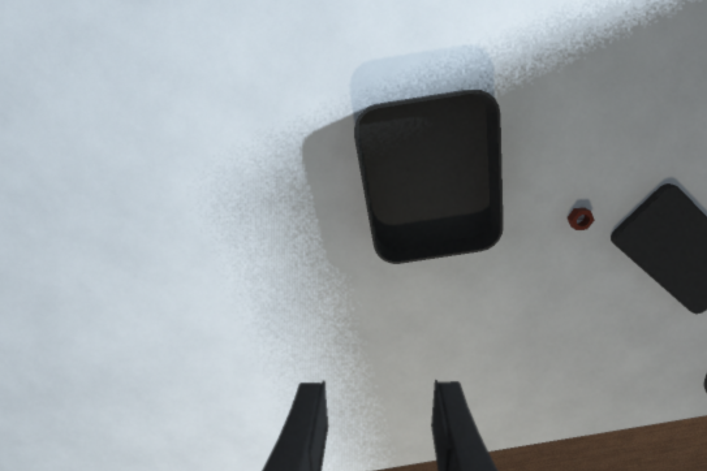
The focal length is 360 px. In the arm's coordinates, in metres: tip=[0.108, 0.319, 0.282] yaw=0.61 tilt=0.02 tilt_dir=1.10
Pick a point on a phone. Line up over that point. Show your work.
Phone: pixel (681, 249)
Going straight down, the gripper lands at: (374, 176)
Offset right in the image ~ 0.308 m
Offset up in the image ~ -0.073 m
Image right, in the arm's axes = (cos(yaw), sin(yaw)) = (cos(0.61), sin(0.61)) = (0.820, 0.573)
Image up, in the arm's axes = (-sin(yaw), cos(yaw)) = (-0.573, 0.820)
Move = offset right * image right + offset up * image up = 0.308 * (0.820, 0.573) + (-0.073) * (-0.573, 0.820) = (0.294, 0.117) m
Target = tip + move = (0.108, 0.319) + (0.294, 0.117) = (0.402, 0.436) m
Length of the move = sqrt(0.294**2 + 0.117**2) = 0.316 m
Lined up already (within 0.02 m)? 0.316 >= 0.02, so no
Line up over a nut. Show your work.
Nut: pixel (583, 223)
Going straight down, the gripper lands at: (374, 176)
Offset right in the image ~ 0.203 m
Offset up in the image ~ -0.044 m
Image right, in the arm's axes = (cos(yaw), sin(yaw)) = (cos(0.61), sin(0.61)) = (0.820, 0.573)
Image up, in the arm's axes = (-sin(yaw), cos(yaw)) = (-0.573, 0.820)
Move = offset right * image right + offset up * image up = 0.203 * (0.820, 0.573) + (-0.044) * (-0.573, 0.820) = (0.192, 0.080) m
Target = tip + move = (0.108, 0.319) + (0.192, 0.080) = (0.300, 0.399) m
Length of the move = sqrt(0.192**2 + 0.080**2) = 0.208 m
Lined up already (within 0.02 m)? 0.208 >= 0.02, so no
